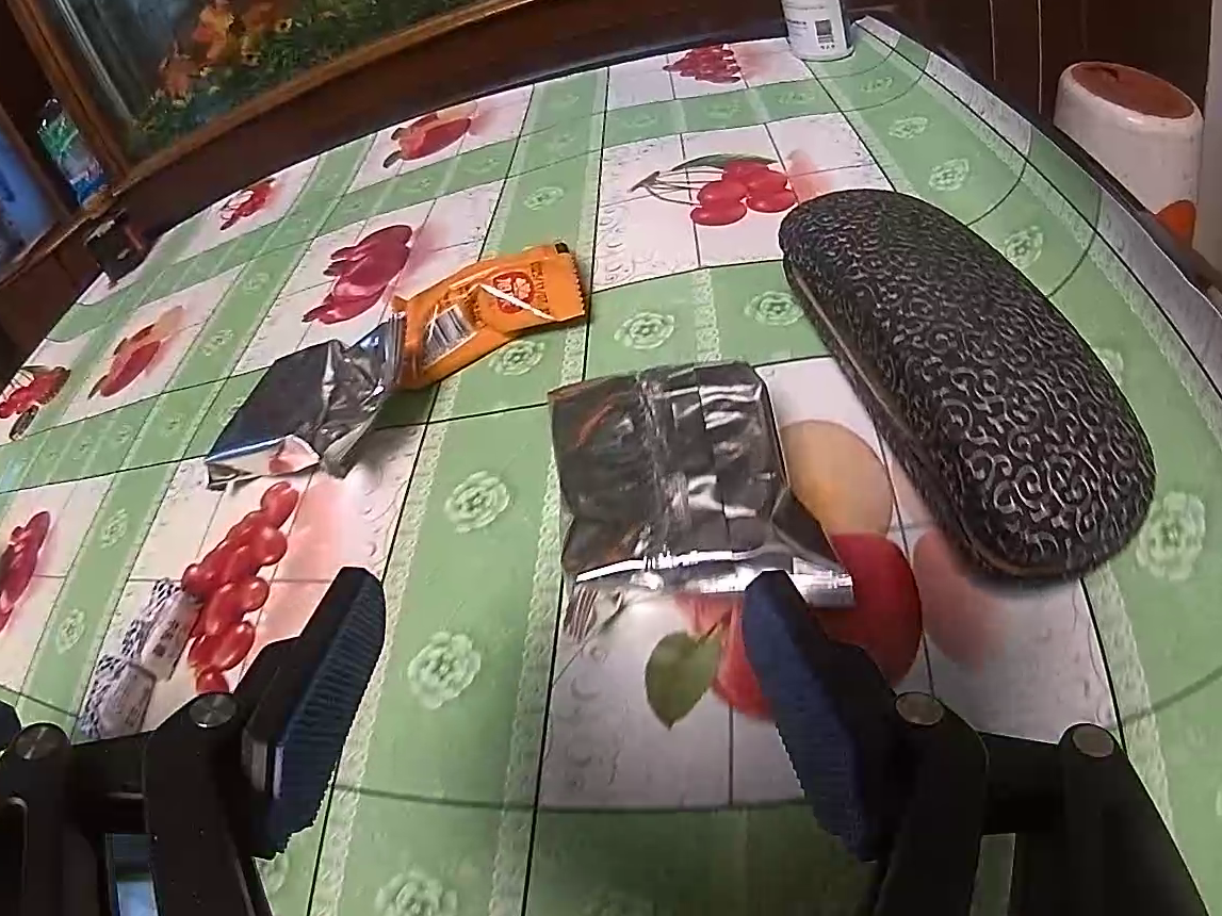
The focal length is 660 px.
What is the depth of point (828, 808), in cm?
6.8
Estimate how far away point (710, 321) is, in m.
0.23
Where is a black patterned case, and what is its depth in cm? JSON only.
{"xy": [1022, 445], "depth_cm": 11.8}
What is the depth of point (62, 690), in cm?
20.5
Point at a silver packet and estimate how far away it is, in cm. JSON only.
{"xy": [673, 479], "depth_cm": 16.2}
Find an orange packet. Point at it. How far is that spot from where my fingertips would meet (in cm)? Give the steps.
Where the fingertips would meet: pixel (562, 588), depth ≈ 12.9 cm
Orange packet: pixel (466, 315), depth ≈ 25.9 cm
Forward = object depth − fingertip depth = 25.9 − 12.9 = 13.0 cm
Right of the fingertips ≈ -3.8 cm
Down from the fingertips ≈ -7.3 cm
Total distance = √(forward² + right² + down²) = √(13.0² + (-3.8)² + (-7.3)²) = 15.4 cm
